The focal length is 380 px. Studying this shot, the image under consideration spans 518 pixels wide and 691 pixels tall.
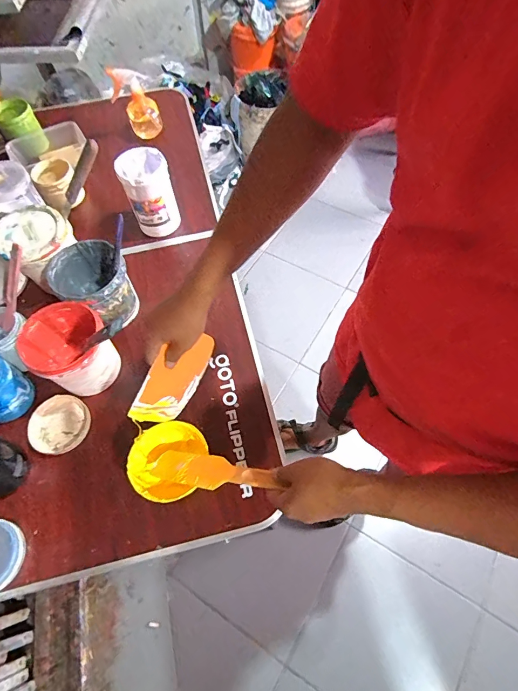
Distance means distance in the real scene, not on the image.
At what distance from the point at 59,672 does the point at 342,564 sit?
2.556 ft

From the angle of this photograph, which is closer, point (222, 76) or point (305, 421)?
point (305, 421)

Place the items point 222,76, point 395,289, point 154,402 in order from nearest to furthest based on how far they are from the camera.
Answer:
1. point 395,289
2. point 154,402
3. point 222,76

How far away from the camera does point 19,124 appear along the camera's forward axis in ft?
3.025

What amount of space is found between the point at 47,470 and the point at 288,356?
0.956 metres

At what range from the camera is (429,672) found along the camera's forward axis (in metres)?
1.045

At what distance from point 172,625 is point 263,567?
0.288 meters

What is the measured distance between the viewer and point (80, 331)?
27.02 inches

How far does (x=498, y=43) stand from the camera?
0.194m

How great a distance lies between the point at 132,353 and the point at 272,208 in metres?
0.455

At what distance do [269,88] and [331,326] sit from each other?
1055 mm

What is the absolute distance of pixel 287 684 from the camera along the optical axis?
101.1cm

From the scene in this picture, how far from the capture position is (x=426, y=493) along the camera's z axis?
1.156 feet

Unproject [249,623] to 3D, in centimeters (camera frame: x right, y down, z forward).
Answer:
(-2.8, 78.1, 107.9)

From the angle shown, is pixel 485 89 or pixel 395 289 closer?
pixel 485 89

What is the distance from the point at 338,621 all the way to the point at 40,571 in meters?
0.883

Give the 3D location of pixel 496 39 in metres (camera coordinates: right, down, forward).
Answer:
(0.120, -0.156, 0.195)

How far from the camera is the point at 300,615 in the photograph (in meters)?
1.089

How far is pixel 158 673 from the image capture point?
102.8 cm

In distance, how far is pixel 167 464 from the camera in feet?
1.822

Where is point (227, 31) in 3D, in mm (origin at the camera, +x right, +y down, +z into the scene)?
(-139, -1412, 1727)

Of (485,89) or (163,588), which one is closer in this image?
(485,89)

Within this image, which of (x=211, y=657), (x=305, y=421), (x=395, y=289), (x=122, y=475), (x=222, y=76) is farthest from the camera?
(x=222, y=76)
